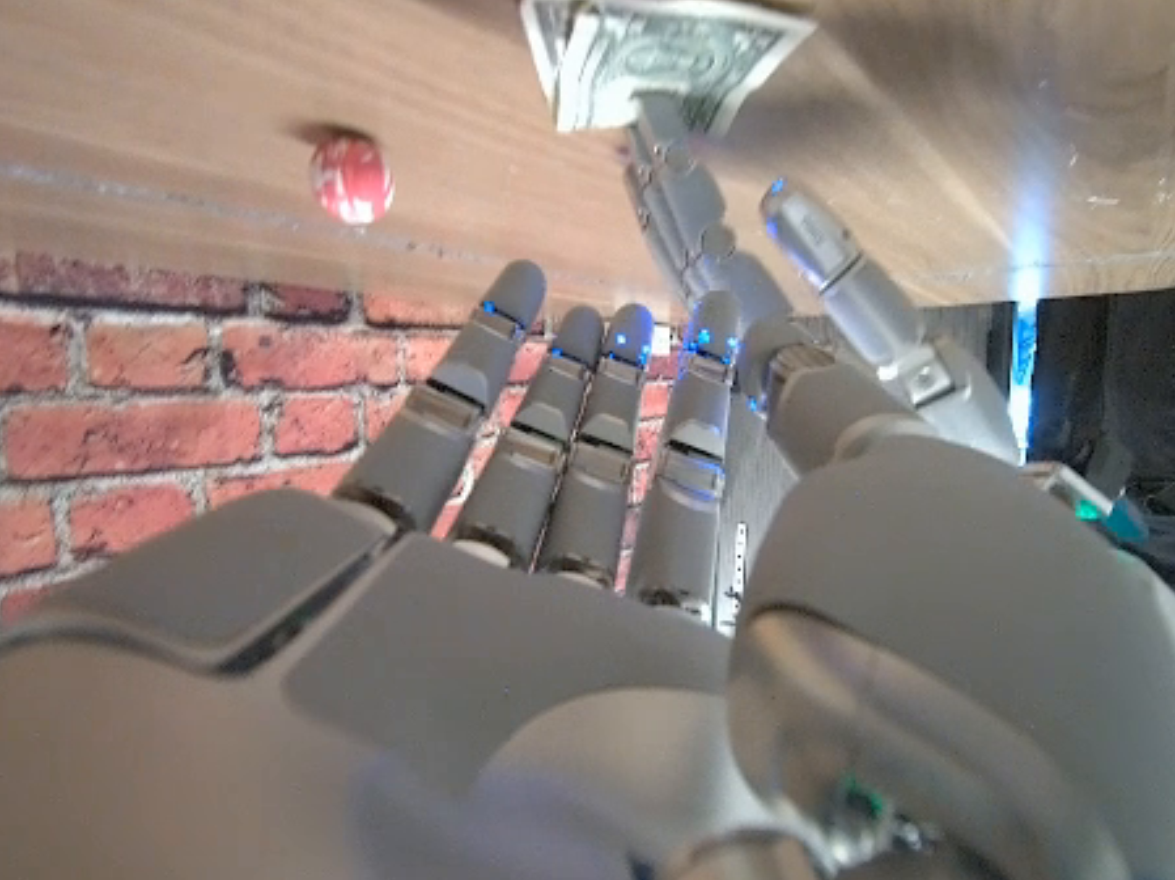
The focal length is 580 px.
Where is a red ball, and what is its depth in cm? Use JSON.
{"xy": [349, 166], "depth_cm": 24.1}
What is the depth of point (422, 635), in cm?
6.2
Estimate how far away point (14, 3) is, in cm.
16.4
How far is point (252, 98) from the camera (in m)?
0.22
